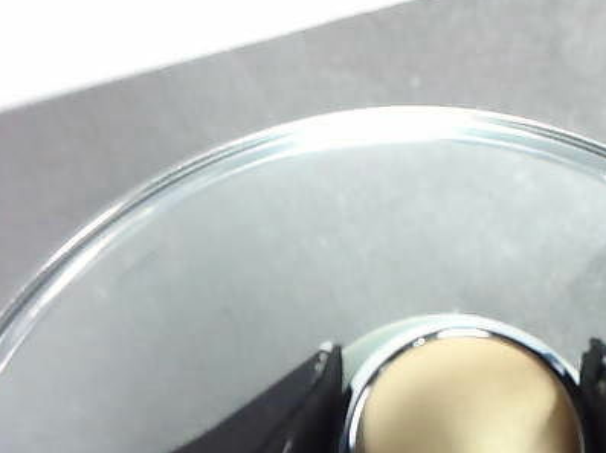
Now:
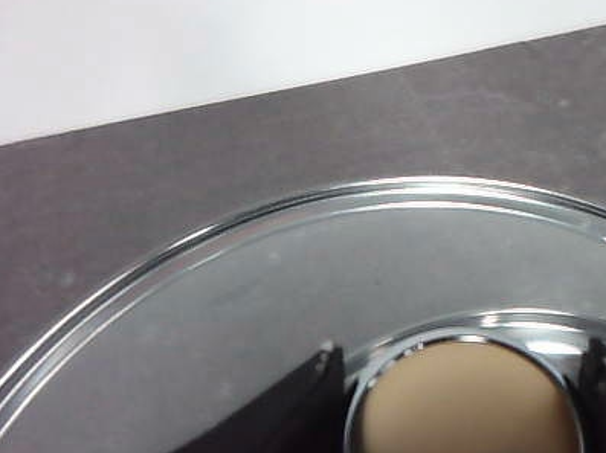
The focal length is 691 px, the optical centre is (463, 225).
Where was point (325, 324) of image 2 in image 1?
out of view
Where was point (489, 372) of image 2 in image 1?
moved
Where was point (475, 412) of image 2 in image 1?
moved
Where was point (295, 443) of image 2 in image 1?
on the gripper
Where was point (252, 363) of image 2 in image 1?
out of view
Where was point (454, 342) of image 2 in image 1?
moved
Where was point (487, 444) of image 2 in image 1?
moved
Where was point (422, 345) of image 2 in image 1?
moved
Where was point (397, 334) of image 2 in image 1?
out of view
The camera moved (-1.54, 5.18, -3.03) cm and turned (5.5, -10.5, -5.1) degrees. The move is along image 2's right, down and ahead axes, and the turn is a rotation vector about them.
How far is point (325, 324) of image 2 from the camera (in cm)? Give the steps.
Same point in image 1: out of view, so can't triangulate
Depth by eye ≈ 22.6 cm
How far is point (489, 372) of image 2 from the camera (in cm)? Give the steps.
Same point in image 1: it moved, so can't triangulate
Depth by eye ≈ 11.3 cm
